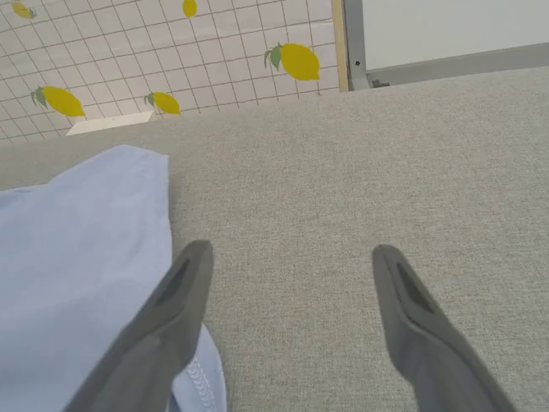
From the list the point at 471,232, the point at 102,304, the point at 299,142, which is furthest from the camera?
the point at 299,142

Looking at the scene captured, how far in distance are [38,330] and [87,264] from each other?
48 mm

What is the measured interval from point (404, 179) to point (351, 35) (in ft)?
2.686

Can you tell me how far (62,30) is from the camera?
89.2 cm

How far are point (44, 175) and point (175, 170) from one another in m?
0.150

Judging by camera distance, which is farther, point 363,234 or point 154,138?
point 154,138

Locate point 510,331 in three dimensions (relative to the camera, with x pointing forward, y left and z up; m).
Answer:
(0.204, -0.122, -0.065)

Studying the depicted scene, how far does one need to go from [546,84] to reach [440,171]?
0.180 metres

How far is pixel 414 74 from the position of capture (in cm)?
108.6

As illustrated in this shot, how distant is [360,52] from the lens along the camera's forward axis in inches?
40.76

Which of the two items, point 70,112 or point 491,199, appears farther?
point 70,112

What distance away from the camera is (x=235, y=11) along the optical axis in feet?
2.779

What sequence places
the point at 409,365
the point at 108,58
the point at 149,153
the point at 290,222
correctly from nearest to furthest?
the point at 409,365, the point at 290,222, the point at 149,153, the point at 108,58

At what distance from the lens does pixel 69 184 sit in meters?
0.304

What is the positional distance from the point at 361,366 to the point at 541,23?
44.23 inches

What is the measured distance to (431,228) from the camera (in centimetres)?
26.1

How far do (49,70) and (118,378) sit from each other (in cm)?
108.1

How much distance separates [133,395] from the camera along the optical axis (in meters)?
0.066

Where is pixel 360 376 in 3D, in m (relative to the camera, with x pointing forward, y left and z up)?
(0.202, -0.044, -0.086)

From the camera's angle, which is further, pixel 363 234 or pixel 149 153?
pixel 149 153

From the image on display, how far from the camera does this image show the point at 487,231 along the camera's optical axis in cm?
25.2

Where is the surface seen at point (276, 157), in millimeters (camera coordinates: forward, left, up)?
(356, -3, 43)

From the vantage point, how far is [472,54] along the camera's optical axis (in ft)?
3.431
